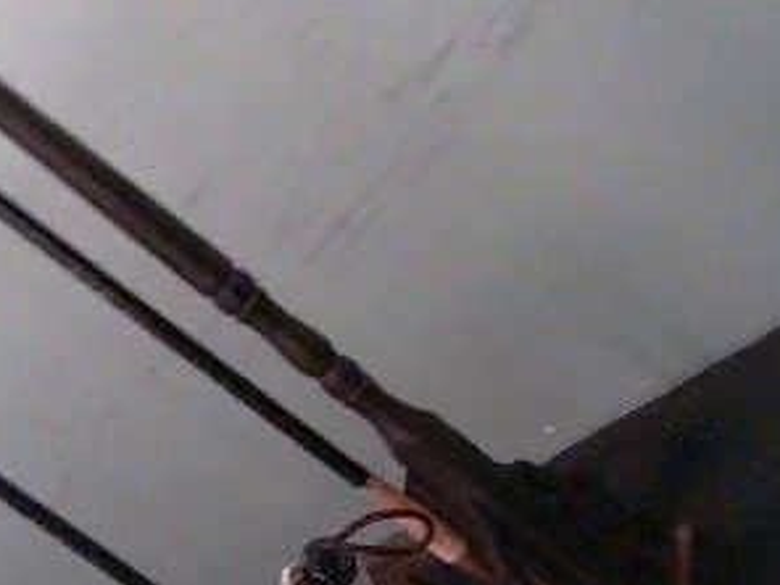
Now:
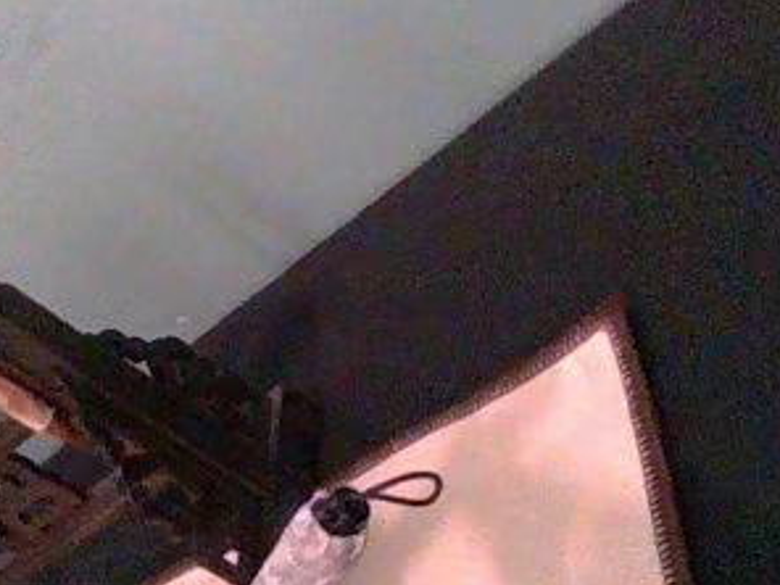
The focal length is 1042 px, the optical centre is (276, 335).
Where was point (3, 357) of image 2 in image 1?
[421, 484]
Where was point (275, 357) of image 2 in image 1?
[664, 483]
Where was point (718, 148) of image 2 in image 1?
out of view
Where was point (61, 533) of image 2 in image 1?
out of view
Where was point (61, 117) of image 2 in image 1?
[451, 223]
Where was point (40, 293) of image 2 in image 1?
[406, 391]
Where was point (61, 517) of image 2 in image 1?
out of view
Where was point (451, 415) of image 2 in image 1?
out of view
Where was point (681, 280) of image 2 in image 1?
out of view
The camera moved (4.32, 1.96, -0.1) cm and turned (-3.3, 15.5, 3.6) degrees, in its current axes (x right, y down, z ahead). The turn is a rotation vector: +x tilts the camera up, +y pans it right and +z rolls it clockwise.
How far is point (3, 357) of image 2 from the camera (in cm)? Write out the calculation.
Match in image 1: (421, 484)
Lens distortion: small
With the camera's turn undone = (421, 484) rotated by (3.3, -15.5, -3.6) degrees = (145, 422)
Parallax in x = 145 - 3 = 142 px
Pixels from centre = 145 - 276 = -131 px
Depth = (focal length * move right - pixels from centre * move ahead) / parallax = (1042 * 4.32 - (-131) * (-0.1)) / 142 = (4501.44 - 13.1) / 142 = 4488.34 / 142 = 31.6 cm
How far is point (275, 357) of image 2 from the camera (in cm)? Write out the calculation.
Match in image 1: (664, 483)
Lens distortion: small
With the camera's turn undone = (664, 483) rotated by (3.3, -15.5, -3.6) degrees = (371, 400)
Parallax in x = 371 - 275 = 96 px
Pixels from centre = 371 - 276 = 95 px
Depth = (focal length * move right - pixels from centre * move ahead) / parallax = (1042 * 4.32 - 95 * (-0.1)) / 96 = (4501.44 - (-9.5)) / 96 = 4510.94 / 96 = 47.0 cm
